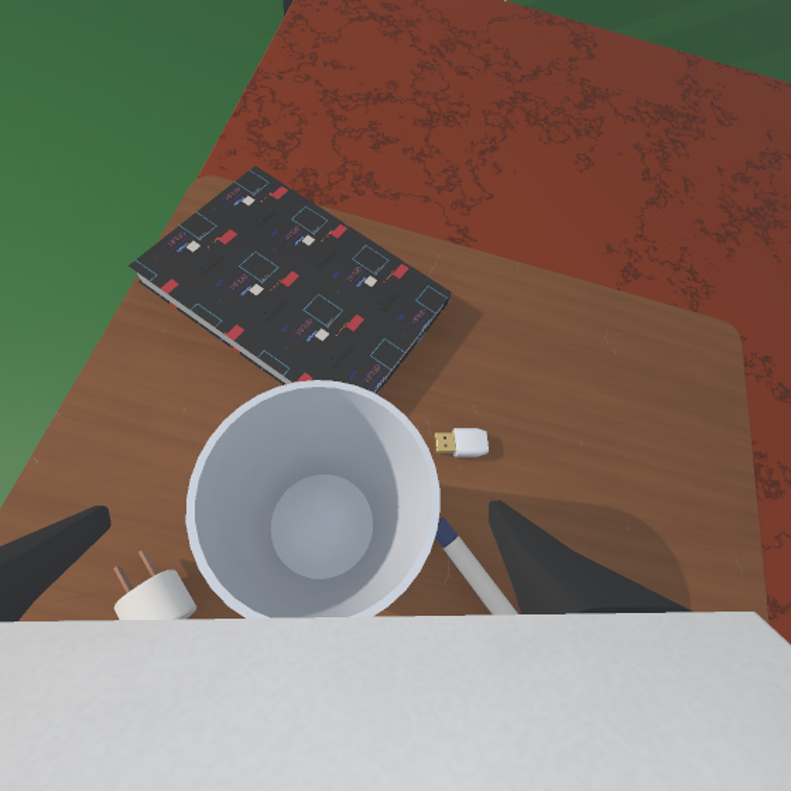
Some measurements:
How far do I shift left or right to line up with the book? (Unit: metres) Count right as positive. -0.045
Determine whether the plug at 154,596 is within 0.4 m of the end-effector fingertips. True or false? true
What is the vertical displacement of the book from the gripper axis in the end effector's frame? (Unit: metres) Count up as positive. 0.048
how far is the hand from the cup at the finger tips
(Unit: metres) 0.161
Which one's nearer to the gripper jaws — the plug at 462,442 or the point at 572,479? plug at 462,442
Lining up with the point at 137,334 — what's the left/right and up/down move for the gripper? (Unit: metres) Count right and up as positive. -0.144, 0.018
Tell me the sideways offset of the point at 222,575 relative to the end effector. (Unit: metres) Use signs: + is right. -0.037
